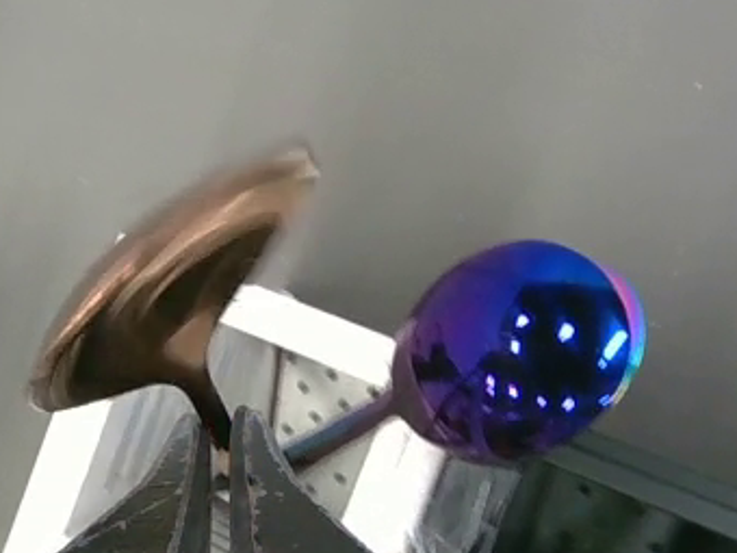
**Please report the distance between the lens and point 694,441. I need it in cm. Digits only.**
30.8

**Measure point 551,79 to point 59,207, straight line. I need it in cm. Digits only.**
22.9

**What's the depth of point 410,176 in this frame in cm? Digits only.**
35.1

**Is point 159,330 or is point 59,207 the farther one from the camera?**
point 59,207

**camera to point 213,408 distance pls
I need it in cm. Digits only.**
12.8

**Is point 551,79 nearer than 70 cm to the camera or not? (Y/N)**
Y

**From this vantage point, how far off is point 313,278 in cm? Digits only.**
35.5

